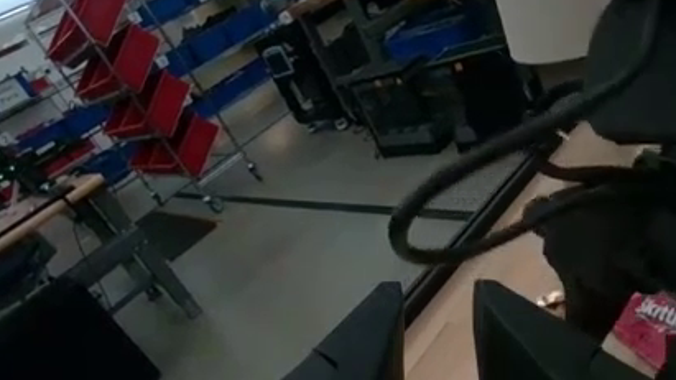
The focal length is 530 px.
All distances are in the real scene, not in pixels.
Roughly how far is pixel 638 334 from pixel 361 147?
11.167ft

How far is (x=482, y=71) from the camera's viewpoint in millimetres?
2504

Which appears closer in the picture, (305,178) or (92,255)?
(92,255)

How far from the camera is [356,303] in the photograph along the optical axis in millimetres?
2182

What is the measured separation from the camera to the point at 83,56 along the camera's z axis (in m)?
3.68

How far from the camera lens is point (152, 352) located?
104.65 inches

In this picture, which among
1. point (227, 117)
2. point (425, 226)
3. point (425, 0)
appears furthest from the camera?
point (227, 117)

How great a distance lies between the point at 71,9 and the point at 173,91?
2.455ft

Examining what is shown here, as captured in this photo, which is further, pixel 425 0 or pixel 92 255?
pixel 425 0

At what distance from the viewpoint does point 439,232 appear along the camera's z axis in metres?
2.31

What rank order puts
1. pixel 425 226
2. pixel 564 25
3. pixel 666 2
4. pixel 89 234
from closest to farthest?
pixel 666 2
pixel 564 25
pixel 425 226
pixel 89 234

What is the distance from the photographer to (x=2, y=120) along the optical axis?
188.71 inches

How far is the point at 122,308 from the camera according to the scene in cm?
305.3

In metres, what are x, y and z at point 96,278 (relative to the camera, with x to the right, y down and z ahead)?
(-1.121, 0.418, 2.560)

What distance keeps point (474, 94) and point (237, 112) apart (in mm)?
3096

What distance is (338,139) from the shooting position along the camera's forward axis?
4.16 metres

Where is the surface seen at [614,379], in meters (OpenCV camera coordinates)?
(0.034, 0.023, 0.061)

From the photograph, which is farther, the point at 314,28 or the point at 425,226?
the point at 314,28

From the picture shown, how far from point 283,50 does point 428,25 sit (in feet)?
4.35

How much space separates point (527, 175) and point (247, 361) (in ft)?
5.91

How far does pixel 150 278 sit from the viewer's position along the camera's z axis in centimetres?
284.3

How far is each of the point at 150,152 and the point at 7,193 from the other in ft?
3.49

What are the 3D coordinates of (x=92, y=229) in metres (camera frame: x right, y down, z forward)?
(-1.204, 0.199, 2.724)
